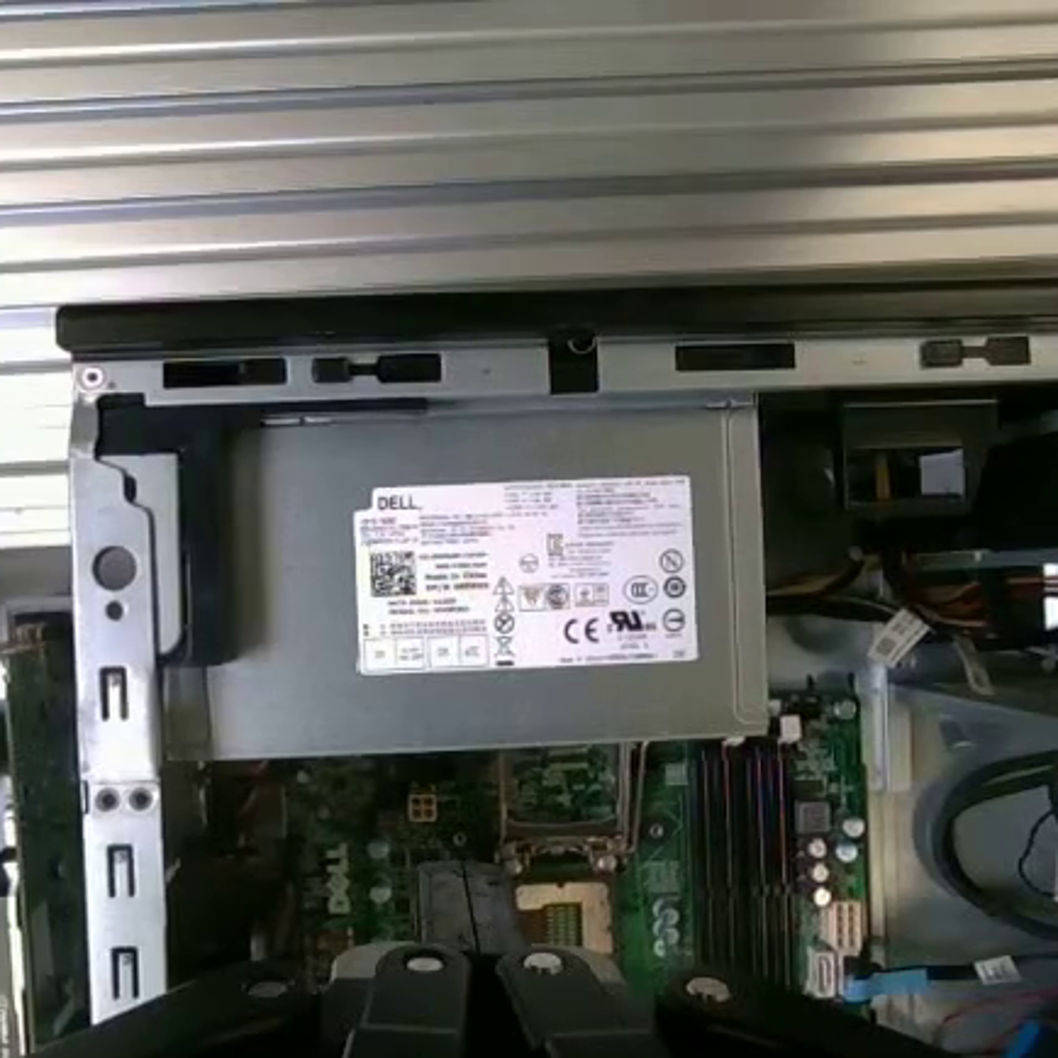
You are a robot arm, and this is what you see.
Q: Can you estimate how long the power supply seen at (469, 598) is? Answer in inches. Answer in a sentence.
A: Taking its longest dimension, the power supply seen at (469, 598) measures about 5 inches.
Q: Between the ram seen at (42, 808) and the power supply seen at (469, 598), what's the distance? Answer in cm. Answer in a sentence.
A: The distance from the ram seen at (42, 808) to the power supply seen at (469, 598) is 17 centimetres.
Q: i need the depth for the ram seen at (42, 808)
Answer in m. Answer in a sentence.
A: Measured from the camera, the ram seen at (42, 808) is 0.31 metres away.
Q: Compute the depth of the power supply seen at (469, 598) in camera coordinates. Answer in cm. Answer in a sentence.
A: The depth of the power supply seen at (469, 598) is 22 centimetres.
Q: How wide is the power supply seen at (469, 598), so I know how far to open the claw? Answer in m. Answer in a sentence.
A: In reality, the power supply seen at (469, 598) is 0.08 metres wide.
